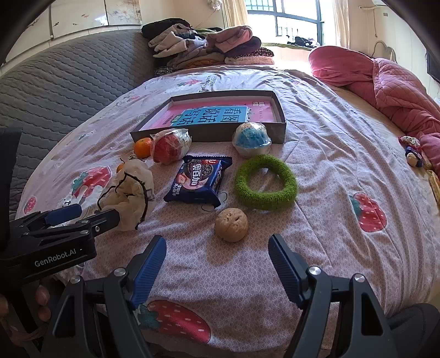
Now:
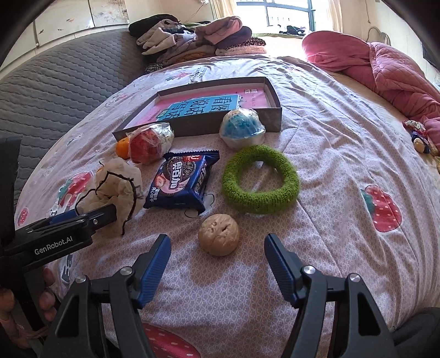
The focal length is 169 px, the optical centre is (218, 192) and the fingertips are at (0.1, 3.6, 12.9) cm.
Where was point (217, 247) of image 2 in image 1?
[231, 233]
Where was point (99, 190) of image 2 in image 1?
[119, 188]
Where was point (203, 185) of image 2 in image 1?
[218, 185]
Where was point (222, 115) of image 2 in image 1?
[235, 126]
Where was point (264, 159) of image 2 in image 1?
[270, 167]
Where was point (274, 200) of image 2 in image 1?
[276, 199]
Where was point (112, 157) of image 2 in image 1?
[128, 155]
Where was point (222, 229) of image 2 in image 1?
[236, 219]
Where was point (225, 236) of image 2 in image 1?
[238, 224]
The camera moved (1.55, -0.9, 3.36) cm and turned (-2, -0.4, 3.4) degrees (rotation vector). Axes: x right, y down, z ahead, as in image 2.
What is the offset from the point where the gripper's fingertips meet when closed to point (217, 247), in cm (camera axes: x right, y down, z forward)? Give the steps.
In image 1: (231, 233)
Lens distortion: small
Without the rotation = (231, 233) rotated by (2, 0.4, -3.4) degrees = (234, 226)
Disparity in y = 226 - 247 = -21 px
Pixels from centre = 226 - 192 = 34 px
Depth = (focal length * move down - pixels from centre * move ahead) / disparity = (169 * (-0.9) - 34 * 3.36) / (-21) = (-152.1 - 114.24) / (-21) = -266.34 / (-21) = 12.7 cm
Right of the camera = (x - centre x) * depth / focal length = (217 - 218) * 12.7 / 169 = -0.1 cm
Down from the camera = (y - centre y) * depth / focal length = (247 - 192) * 12.7 / 169 = 4.1 cm
From the fingertips = (right, down, depth) - fingertips = (-0.1, 4.1, 12.7) - (0.1, 3.6, 12.9) = (-0.2, 0.5, -0.2) cm
Between the fingers? yes
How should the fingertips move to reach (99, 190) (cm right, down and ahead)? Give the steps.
In image 1: (119, 188)
Lens distortion: too large to triangulate
Depth ~ 14.9 cm
Right of the camera ~ -12.7 cm
Down from the camera ~ -0.3 cm
From the fingertips = (right, down, depth) - fingertips = (-12.7, -0.3, 14.9) - (0.1, 3.6, 12.9) = (-12.8, -3.9, 2.0) cm
Between the fingers? no
